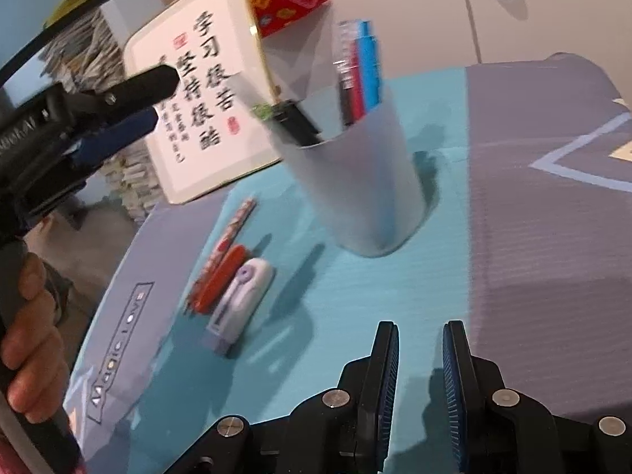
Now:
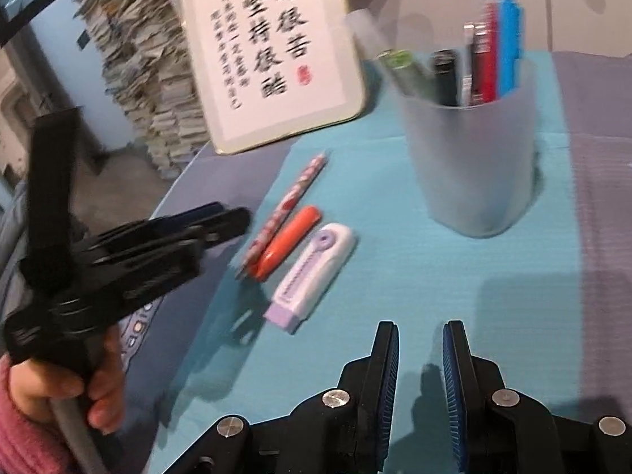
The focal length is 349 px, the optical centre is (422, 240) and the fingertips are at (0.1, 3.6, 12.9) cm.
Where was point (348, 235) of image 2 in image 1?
[265, 267]
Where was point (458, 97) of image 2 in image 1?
[323, 135]
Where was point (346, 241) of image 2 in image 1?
[264, 273]
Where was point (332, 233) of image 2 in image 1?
[251, 267]
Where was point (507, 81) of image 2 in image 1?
[372, 109]
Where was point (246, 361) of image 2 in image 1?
[191, 385]
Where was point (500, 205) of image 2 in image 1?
[386, 224]
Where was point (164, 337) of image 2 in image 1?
[131, 371]
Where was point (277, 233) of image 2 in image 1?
[214, 272]
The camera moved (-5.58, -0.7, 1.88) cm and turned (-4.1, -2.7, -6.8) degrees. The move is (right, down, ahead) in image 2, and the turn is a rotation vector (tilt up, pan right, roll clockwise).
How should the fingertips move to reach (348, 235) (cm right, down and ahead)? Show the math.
Match in image 1: (265, 267)
Lens distortion: too large to triangulate
Depth ~ 22.3 cm
Right of the camera = (x - centre x) * depth / focal length = (348 - 422) * 22.3 / 349 = -4.7 cm
Down from the camera = (y - centre y) * depth / focal length = (235 - 240) * 22.3 / 349 = -0.3 cm
Offset = (right, down, depth) - fingertips = (-4.7, -0.3, 22.3) - (0.1, 3.6, 12.9) = (-4.8, -3.9, 9.4) cm
Would closing now pinch that exact spot? no
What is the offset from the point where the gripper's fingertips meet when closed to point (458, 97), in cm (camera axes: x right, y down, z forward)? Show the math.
Match in image 1: (323, 135)
Lens distortion: too large to triangulate
Depth ~ 13.9 cm
Right of the camera ~ 1.5 cm
Down from the camera ~ -6.1 cm
Offset = (right, down, depth) - fingertips = (1.5, -6.1, 13.9) - (0.1, 3.6, 12.9) = (1.4, -9.7, 1.0) cm
Would closing now pinch that exact spot? no
